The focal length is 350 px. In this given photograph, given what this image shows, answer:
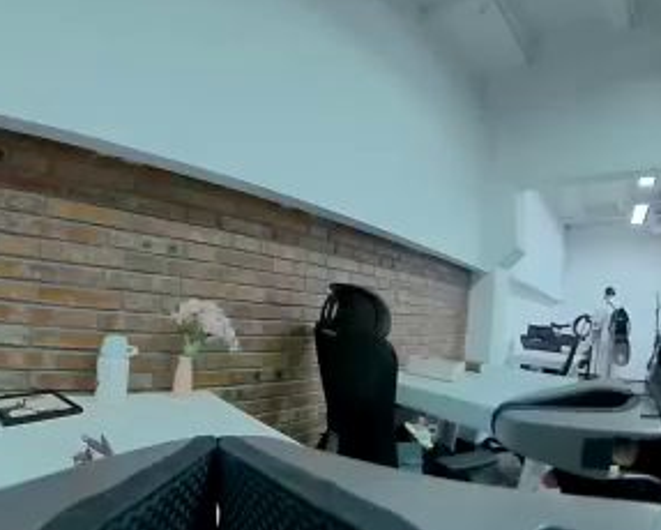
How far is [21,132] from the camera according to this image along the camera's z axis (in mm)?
568

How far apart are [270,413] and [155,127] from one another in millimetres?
1056

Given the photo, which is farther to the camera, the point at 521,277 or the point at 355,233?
the point at 521,277

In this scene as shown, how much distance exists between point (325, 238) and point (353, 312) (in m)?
0.46

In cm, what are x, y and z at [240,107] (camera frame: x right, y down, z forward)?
(-25.2, -48.9, 99.5)

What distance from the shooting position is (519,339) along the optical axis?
12.649 ft

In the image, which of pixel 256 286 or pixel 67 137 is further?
pixel 256 286

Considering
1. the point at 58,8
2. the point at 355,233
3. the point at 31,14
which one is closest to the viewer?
the point at 31,14

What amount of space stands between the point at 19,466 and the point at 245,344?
82.3 cm

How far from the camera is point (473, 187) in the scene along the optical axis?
2584mm

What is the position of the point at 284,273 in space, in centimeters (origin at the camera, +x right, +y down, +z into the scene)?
(-16.8, 3.0, 130.1)

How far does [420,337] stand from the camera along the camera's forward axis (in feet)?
7.13

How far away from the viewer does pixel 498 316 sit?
2.81 m

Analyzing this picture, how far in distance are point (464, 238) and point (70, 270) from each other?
2.26m

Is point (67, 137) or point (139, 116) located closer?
point (67, 137)

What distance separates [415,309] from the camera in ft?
6.96

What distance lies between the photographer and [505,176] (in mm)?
2991

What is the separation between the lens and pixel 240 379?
44.64 inches

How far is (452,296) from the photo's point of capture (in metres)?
2.59

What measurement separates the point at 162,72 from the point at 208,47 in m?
0.20

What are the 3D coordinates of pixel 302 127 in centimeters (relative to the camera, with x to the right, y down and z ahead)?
(-8.1, -48.5, 120.4)

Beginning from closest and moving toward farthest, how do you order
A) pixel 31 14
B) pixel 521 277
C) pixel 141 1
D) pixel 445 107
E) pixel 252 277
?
pixel 31 14
pixel 141 1
pixel 252 277
pixel 445 107
pixel 521 277

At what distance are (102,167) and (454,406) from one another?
4.779 ft
